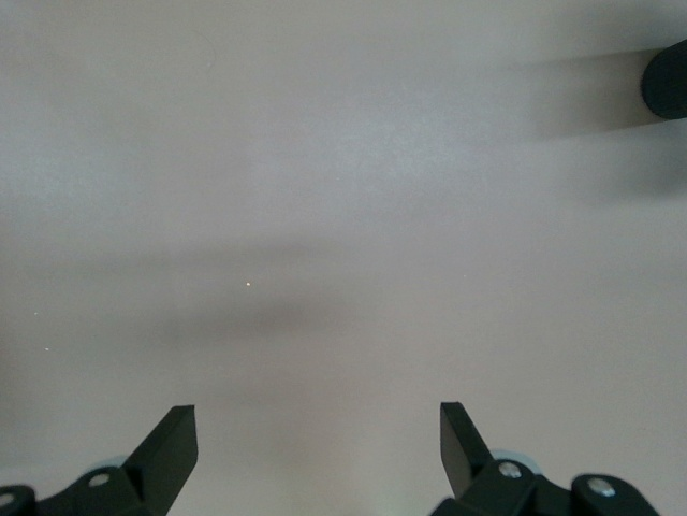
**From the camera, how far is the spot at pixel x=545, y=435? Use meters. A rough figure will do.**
Depth: 0.64 m.

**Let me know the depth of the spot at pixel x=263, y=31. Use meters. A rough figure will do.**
Somewhere near 0.54 m.

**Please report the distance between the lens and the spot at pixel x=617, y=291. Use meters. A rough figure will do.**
It's 0.60 m away.

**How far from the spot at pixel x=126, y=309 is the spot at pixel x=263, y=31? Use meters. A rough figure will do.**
My estimate is 0.43 m.

